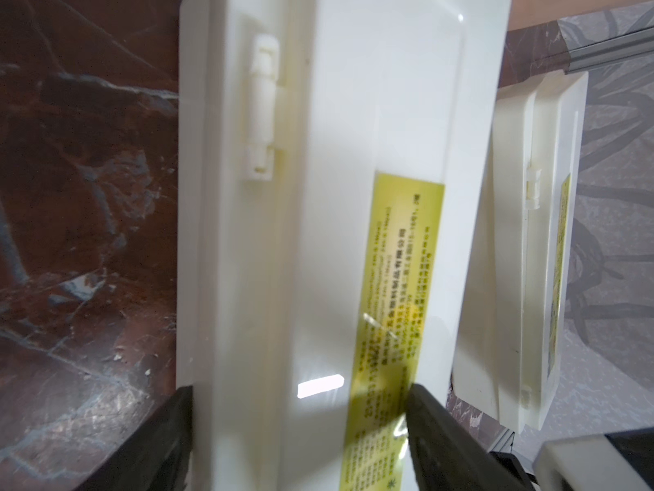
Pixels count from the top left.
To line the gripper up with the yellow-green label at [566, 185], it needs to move 21.9 cm to the right.
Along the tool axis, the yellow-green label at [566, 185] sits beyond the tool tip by 15.8 cm.
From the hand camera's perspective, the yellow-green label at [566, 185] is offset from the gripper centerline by 2.7 cm up.
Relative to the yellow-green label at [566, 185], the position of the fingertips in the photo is lower.
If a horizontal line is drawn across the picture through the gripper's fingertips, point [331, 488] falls below it.
